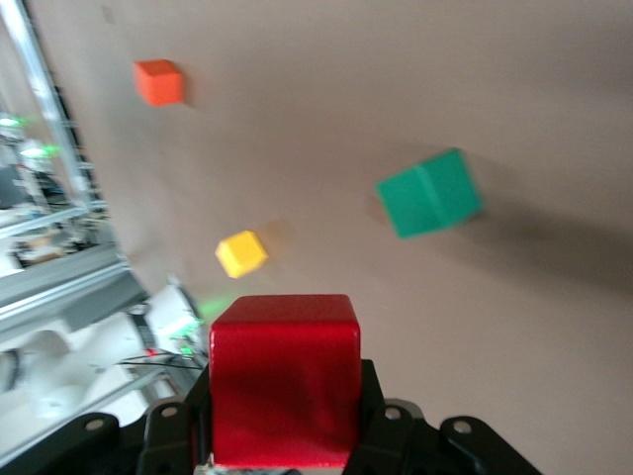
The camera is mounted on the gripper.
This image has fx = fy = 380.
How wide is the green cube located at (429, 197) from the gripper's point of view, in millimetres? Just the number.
65
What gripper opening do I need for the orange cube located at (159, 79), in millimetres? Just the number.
73
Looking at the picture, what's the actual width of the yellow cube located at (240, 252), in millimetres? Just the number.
73
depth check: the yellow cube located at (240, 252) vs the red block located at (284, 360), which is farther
yellow cube
